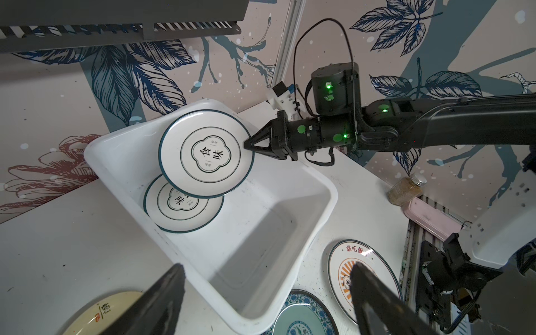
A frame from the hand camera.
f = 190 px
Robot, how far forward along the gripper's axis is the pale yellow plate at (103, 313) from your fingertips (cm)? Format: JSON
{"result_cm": 11.5}

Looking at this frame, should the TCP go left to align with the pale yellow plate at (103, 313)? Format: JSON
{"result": true}

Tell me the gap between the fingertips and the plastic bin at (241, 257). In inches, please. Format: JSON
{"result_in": 14.1}

